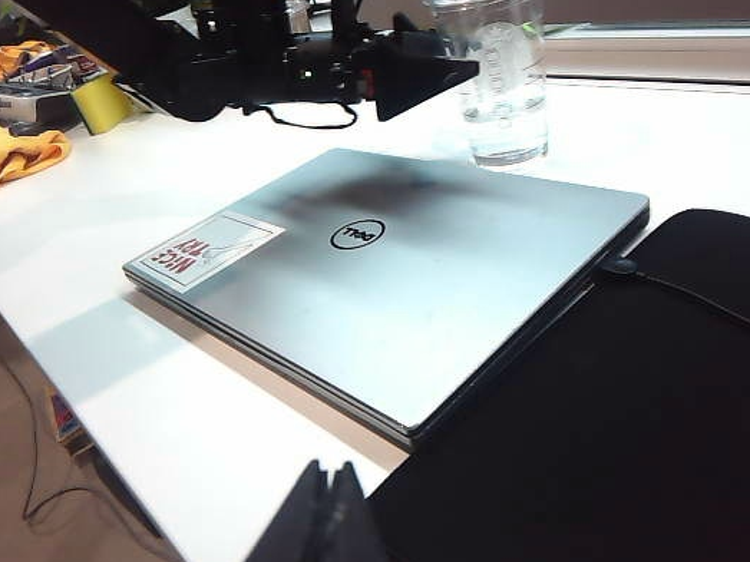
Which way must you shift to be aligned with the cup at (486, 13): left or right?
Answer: With respect to the fingers, the cup at (486, 13) is located on the right.
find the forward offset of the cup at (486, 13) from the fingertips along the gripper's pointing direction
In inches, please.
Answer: Projected onto the approach axis, the distance from the fingertips to the cup at (486, 13) comes to 16in.
